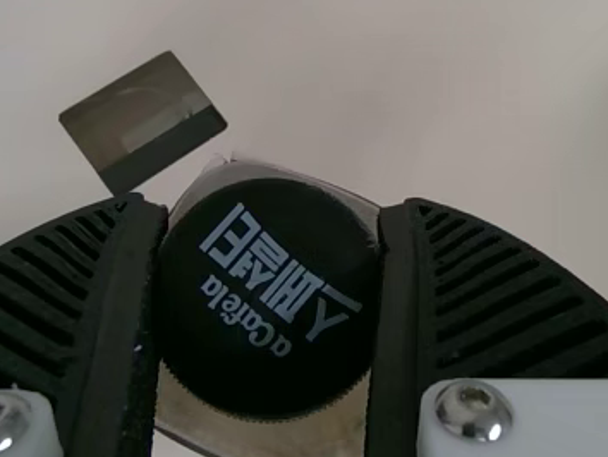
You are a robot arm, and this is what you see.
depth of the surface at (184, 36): 32.5cm
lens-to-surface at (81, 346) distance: 8.7cm
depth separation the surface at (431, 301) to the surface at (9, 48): 22.3cm
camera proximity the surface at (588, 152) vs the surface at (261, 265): the surface at (261, 265)
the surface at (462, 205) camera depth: 30.8cm
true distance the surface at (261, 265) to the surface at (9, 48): 26.6cm
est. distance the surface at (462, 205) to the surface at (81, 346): 24.4cm
